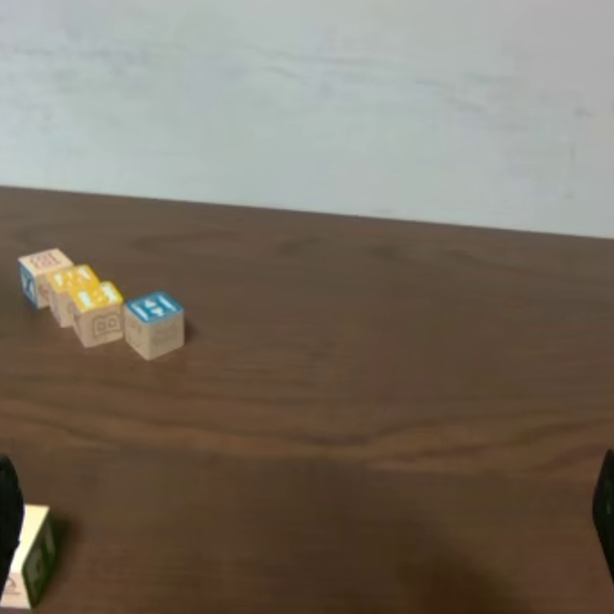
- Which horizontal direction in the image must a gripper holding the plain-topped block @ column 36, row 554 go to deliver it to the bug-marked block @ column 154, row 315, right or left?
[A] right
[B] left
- A
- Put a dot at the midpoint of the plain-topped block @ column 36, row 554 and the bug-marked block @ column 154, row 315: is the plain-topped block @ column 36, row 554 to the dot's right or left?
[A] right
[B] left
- B
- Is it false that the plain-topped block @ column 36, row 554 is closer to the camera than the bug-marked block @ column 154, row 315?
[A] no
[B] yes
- A
